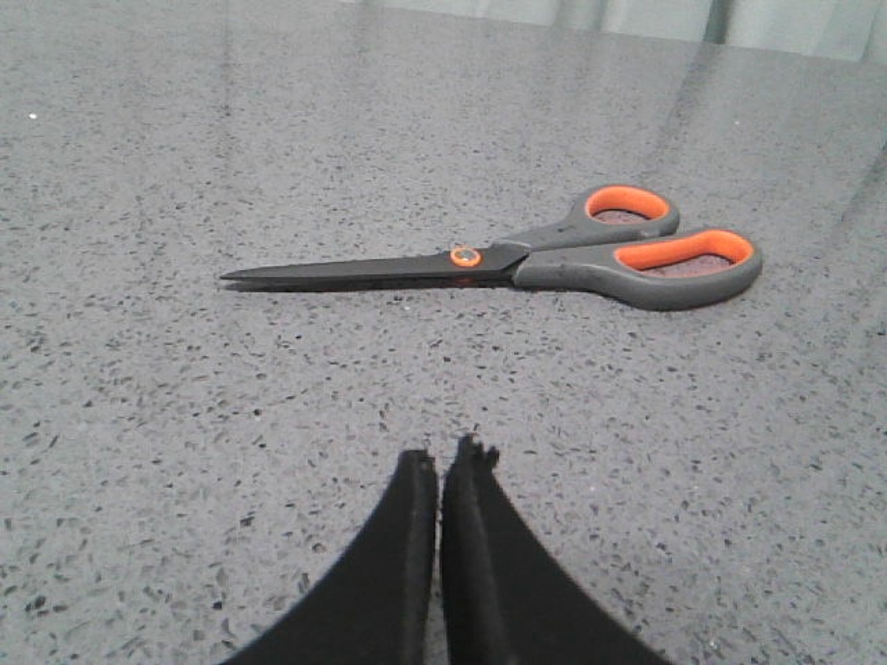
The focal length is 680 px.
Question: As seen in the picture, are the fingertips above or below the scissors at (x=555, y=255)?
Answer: below

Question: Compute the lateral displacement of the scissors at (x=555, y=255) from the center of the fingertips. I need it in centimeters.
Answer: right 4.2 centimeters

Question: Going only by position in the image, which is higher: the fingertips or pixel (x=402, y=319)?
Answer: pixel (x=402, y=319)

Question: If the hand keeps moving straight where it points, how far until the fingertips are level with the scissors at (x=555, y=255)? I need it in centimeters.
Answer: approx. 13.9 centimeters

